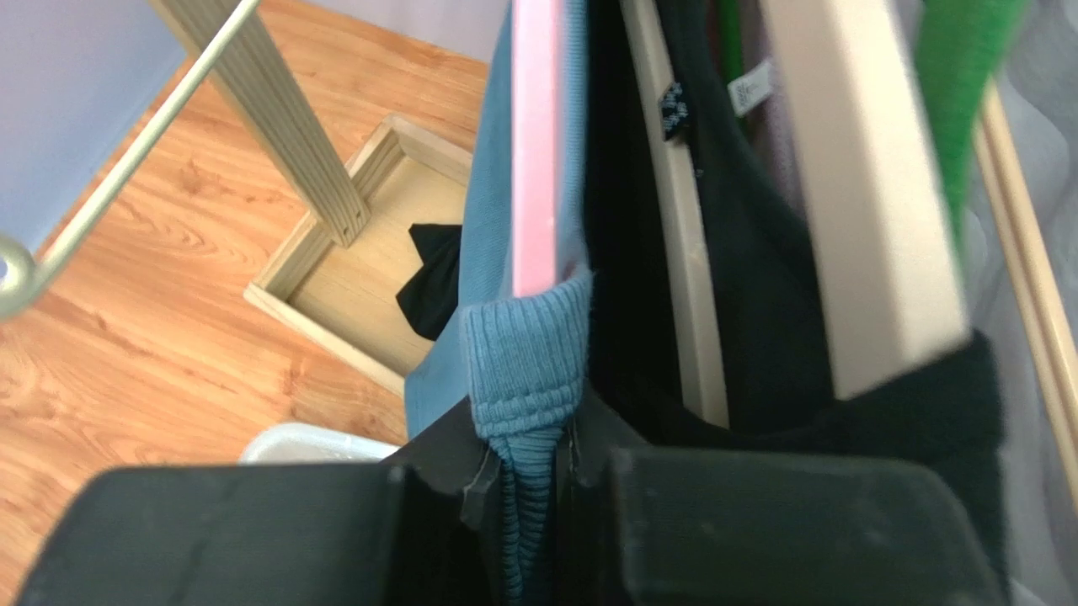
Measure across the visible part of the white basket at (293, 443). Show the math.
True span ≈ 9.6 cm
Edge pixels: (249, 443), (378, 441)
Span in the image = sqrt((378 - 249)^2 + (443 - 441)^2) = 129 px
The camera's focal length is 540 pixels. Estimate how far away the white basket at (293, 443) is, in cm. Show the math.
Distance = focal length * true span / span in the image = 540 * 9.6 / 129 = 40.2 cm
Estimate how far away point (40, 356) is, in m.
0.533
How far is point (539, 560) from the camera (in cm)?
8.5
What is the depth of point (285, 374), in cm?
52.6
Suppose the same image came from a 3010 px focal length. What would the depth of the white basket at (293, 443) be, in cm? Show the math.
Distance = focal length * true span / span in the image = 3010 * 9.6 / 129 = 224.0 cm
